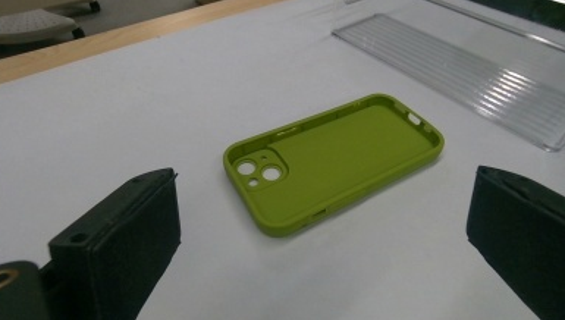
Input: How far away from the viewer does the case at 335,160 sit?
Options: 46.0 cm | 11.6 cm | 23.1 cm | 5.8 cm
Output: 23.1 cm
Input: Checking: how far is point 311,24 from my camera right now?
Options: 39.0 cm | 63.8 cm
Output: 39.0 cm
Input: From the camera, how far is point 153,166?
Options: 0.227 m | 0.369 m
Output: 0.227 m
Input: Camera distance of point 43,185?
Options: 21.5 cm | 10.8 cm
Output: 21.5 cm
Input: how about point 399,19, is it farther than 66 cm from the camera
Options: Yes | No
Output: No
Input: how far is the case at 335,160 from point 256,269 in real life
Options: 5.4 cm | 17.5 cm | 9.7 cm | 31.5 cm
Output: 9.7 cm
